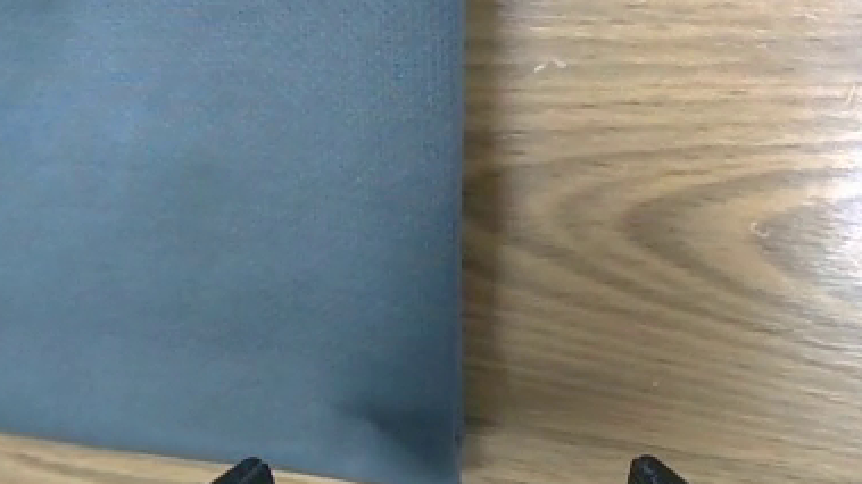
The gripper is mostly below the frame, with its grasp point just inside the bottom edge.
how much do we shift the wrist sideways to center the fingers on the grey cloth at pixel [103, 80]
Use mm. Leave out the unit. Positive means right. -> -58
Tool tip moves 20 mm along its heading. Still short of the grey cloth afterwards? -> Yes.
